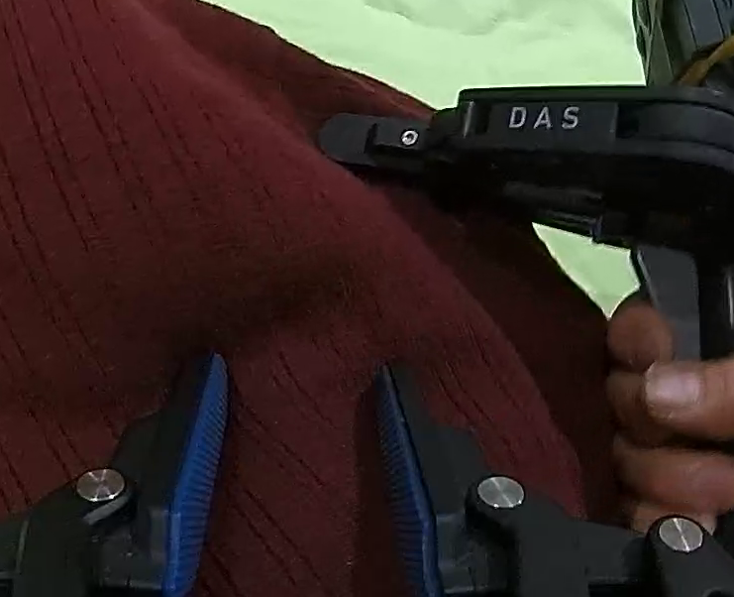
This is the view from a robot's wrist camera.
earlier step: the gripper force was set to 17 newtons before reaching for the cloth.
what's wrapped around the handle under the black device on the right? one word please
hand

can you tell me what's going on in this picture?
a gripper with blue ribbed pads is at a piece of dark red ribbed fabric on a pale greenish surface, while a hand on the right holds another black gripper marked das.

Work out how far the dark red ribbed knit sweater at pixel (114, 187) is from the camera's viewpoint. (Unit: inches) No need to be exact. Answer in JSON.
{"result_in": 5}

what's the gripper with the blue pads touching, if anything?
dark red ribbed fabric

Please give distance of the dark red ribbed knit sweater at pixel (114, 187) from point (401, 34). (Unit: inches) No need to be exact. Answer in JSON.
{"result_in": 11}

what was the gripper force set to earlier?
it was set to 17 newtons.

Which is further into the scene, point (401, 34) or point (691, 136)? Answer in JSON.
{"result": "point (401, 34)"}

